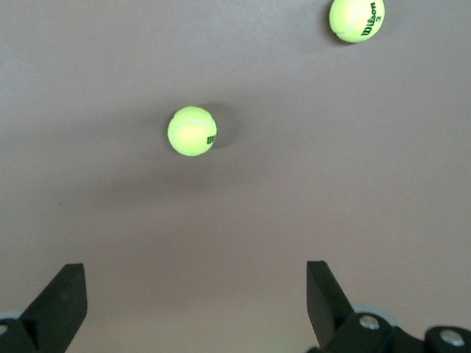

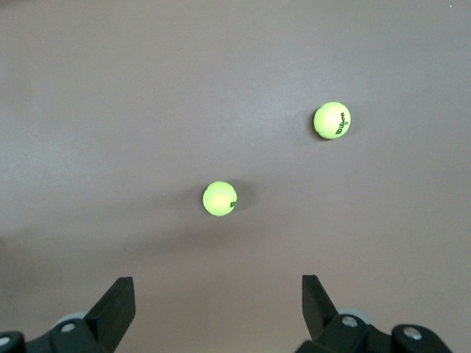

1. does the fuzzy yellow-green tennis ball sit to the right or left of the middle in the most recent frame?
right
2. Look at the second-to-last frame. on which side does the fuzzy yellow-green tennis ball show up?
right
